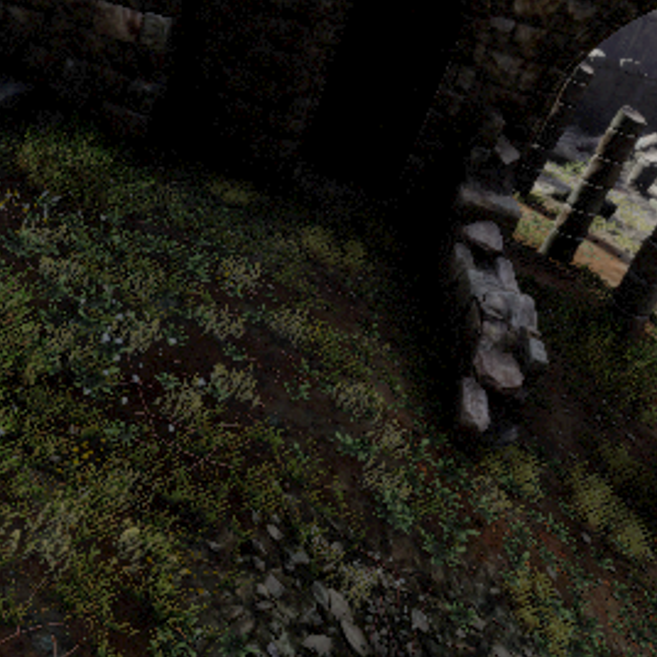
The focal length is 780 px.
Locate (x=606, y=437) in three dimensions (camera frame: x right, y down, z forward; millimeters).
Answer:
(3206, 1243, 10453)

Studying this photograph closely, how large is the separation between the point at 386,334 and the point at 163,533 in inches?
183

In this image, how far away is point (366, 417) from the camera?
24.5 feet

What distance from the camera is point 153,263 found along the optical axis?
776 cm

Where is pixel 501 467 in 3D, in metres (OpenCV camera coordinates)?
(1.48, 1.22, 7.79)

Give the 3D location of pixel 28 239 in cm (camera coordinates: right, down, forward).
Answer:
(-283, -84, 691)

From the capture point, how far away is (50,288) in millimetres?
6374

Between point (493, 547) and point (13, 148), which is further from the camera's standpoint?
point (13, 148)

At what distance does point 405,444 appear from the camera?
746 centimetres

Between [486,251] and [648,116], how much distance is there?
19.4 m

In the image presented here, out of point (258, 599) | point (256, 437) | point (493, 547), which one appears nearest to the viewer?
point (258, 599)

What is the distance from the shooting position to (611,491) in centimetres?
944

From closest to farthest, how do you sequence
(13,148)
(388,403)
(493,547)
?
1. (493,547)
2. (388,403)
3. (13,148)

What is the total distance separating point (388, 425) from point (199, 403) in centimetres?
197

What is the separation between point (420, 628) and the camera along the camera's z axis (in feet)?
20.2

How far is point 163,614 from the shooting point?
4.64 metres

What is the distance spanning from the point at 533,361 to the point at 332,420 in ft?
7.50

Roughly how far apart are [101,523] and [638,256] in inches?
363

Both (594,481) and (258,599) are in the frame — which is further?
(594,481)

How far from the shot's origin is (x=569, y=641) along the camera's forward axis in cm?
673

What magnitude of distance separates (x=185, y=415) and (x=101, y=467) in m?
0.89

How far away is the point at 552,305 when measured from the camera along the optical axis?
42.1 ft

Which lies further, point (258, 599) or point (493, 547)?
point (493, 547)
